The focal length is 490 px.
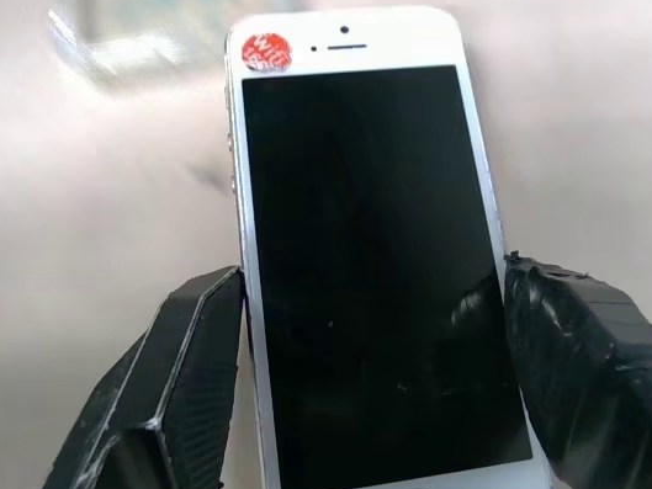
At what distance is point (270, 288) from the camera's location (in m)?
0.096

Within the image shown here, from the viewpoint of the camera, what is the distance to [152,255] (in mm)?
110

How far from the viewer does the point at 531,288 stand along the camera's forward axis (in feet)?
0.282

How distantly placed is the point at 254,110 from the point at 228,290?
4.1 cm

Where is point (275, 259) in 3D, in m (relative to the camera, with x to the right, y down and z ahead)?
(-0.010, 0.003, 0.098)

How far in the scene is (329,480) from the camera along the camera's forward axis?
0.089 meters

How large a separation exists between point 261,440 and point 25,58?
0.376 ft

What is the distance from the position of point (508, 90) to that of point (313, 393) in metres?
0.087

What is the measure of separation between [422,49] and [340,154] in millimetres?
33

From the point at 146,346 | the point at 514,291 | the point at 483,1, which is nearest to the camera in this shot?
the point at 146,346

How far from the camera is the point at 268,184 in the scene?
0.101 meters

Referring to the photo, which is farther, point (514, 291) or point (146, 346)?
point (514, 291)

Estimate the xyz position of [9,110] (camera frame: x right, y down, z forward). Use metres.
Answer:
(-0.081, -0.034, 0.122)

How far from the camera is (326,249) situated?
9.9 cm

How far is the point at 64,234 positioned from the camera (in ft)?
0.366

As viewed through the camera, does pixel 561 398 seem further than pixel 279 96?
No

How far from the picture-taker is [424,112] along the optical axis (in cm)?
10.9

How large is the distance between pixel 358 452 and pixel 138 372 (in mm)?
46

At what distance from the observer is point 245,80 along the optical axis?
10.6 cm

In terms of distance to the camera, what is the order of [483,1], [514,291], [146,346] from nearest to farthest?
1. [146,346]
2. [514,291]
3. [483,1]

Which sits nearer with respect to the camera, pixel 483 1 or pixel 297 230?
pixel 297 230

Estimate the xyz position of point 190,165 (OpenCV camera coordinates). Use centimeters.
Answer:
(-3.3, -1.9, 11.7)
